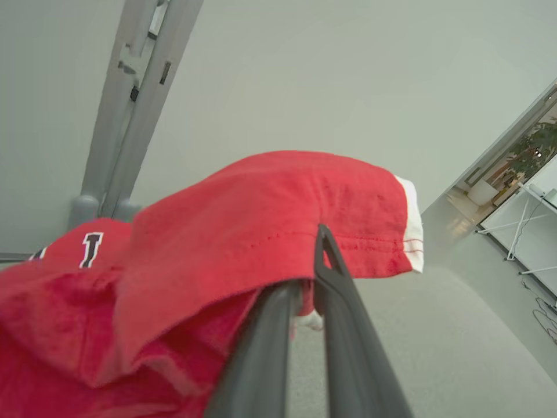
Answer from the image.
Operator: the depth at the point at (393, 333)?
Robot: That's 40.4 centimetres.
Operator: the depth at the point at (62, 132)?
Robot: That's 43.2 centimetres.
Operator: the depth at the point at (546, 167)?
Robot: That's 272.5 centimetres.
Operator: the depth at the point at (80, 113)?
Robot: That's 42.5 centimetres.
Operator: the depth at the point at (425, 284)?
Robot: That's 59.3 centimetres.
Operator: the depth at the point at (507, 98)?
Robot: That's 74.9 centimetres.
